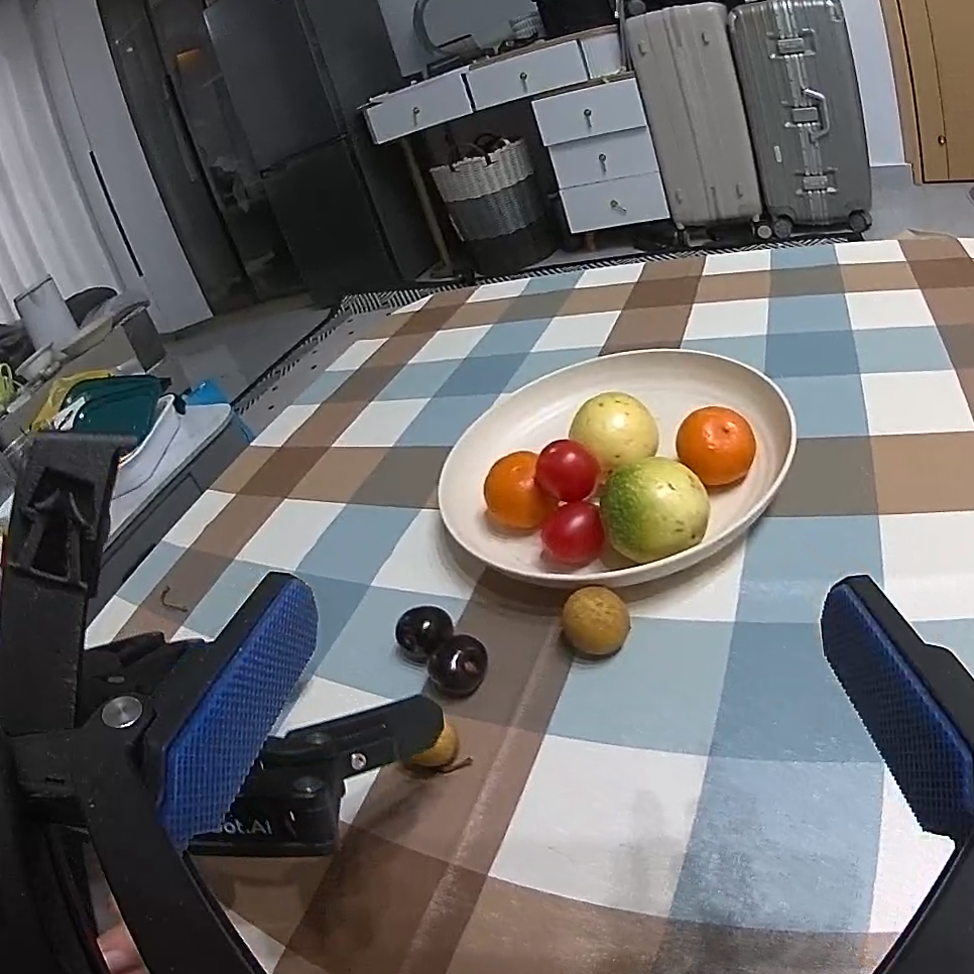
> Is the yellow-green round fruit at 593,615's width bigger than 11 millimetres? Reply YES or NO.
YES.
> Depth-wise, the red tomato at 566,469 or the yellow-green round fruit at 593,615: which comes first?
yellow-green round fruit
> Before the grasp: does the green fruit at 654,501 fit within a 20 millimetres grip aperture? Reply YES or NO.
NO.
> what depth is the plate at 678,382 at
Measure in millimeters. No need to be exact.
394
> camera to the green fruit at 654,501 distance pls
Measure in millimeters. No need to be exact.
256
